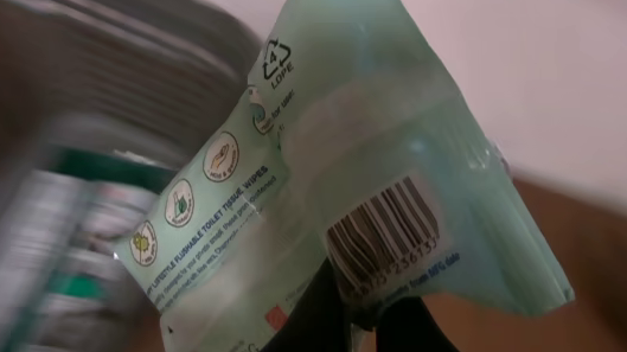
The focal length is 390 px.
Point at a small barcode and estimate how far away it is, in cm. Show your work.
Location: (382, 237)
Endpoints: (358, 207), (402, 272)
Apparent span = √((402 - 358)² + (272 - 207)²) = 78 px
Real span ≈ 1.6 cm
Distance = focal length × real span / apparent span = 390 × 1.6 / 78 = 8.0 cm
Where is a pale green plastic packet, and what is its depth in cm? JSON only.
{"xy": [401, 184], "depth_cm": 7.7}
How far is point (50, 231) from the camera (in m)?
0.45
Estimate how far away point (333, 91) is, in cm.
8.3
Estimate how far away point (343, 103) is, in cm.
8.2
